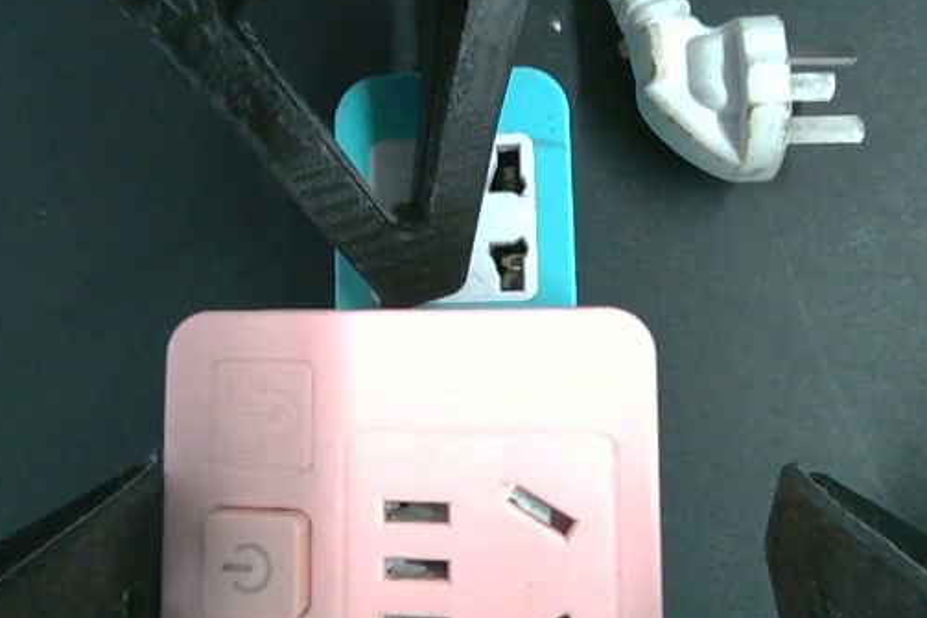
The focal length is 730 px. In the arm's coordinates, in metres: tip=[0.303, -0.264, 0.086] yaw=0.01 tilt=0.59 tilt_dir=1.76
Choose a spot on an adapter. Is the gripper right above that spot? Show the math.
Adapter: at (402, 519)
Going straight down, the gripper lands at: (480, 512)
Gap right in the image ≈ -0.007 m
Gap up in the image ≈ 0.001 m
Image right, in the arm's axes = (cos(yaw), sin(yaw)) = (cos(0.01), sin(0.01)) = (1.000, 0.010)
Image up, in the arm's axes = (-sin(yaw), cos(yaw)) = (-0.010, 1.000)
Move = gap right × image right + gap up × image up = -0.007 × (1.000, 0.010) + 0.001 × (-0.010, 1.000) = (-0.007, 0.001) m
New position = tip + move = (0.303, -0.264) + (-0.007, 0.001) = (0.296, -0.263) m
Distance to move = √((-0.007)² + 0.001²) = 0.007 m
Lined up (within 0.02 m)? 0.007 < 0.02, so yes
